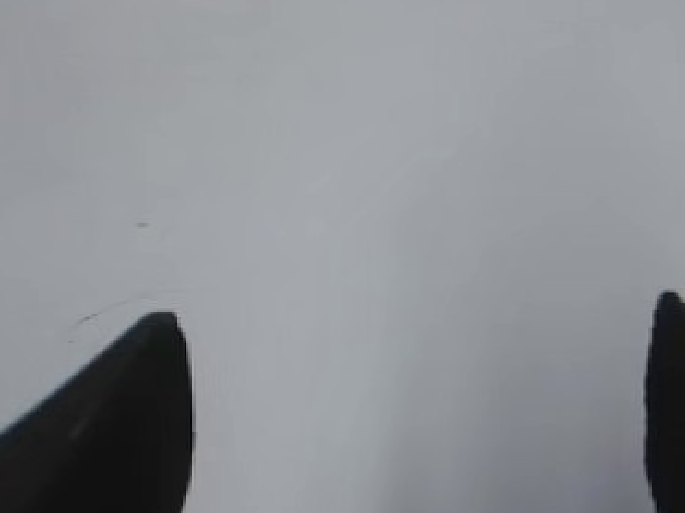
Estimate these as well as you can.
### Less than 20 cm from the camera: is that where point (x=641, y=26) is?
No

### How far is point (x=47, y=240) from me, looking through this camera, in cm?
39.9 cm

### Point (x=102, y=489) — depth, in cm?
9.5 cm

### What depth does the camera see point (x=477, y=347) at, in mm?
349 mm

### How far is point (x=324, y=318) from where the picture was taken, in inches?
14.3 in

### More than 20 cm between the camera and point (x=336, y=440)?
Yes

